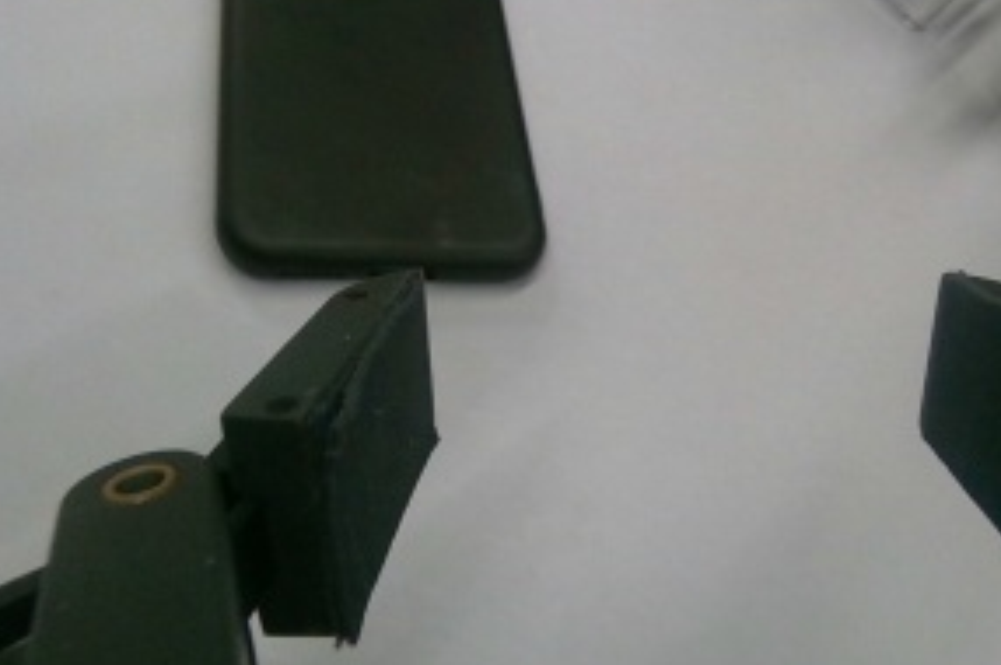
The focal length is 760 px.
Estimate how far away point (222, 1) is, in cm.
19.6
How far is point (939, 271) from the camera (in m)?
0.267
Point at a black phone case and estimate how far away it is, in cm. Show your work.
Location: (376, 173)
Endpoints: (222, 85), (516, 85)
Size in the image = 516 - 222 = 294 px
True size: about 7.6 cm
Depth = focal length * true size / size in the image = 760 * 7.6 / 294 = 19.6 cm
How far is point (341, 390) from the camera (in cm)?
7.4
